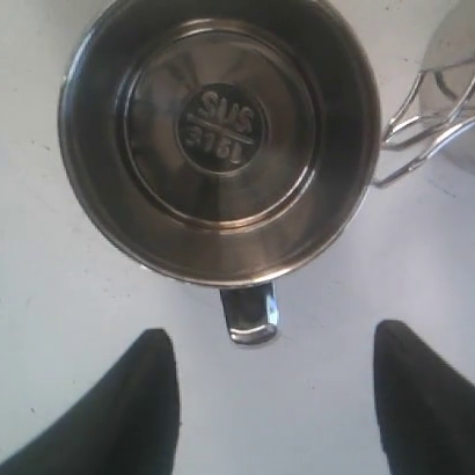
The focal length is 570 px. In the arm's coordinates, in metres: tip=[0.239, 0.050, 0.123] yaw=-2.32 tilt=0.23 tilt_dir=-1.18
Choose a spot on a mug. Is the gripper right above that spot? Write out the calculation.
Mug: at (219, 129)
Where the gripper would land: (248, 345)
Offset right in the picture ≈ -0.007 m
Offset up in the picture ≈ 0.063 m
Picture right, in the arm's axes = (cos(yaw), sin(yaw)) = (cos(-2.32), sin(-2.32)) = (-0.681, -0.732)
Picture up, in the arm's axes = (-sin(yaw), cos(yaw)) = (0.732, -0.681)
Move = offset right * picture right + offset up * picture up = -0.007 * (-0.681, -0.732) + 0.063 * (0.732, -0.681) = (0.051, -0.038) m
New position = tip + move = (0.239, 0.050) + (0.051, -0.038) = (0.290, 0.012) m
Distance to move = sqrt(0.051^2 + (-0.038)^2) = 0.064 m
Lined up (within 0.02 m)? 0.064 >= 0.02, so no
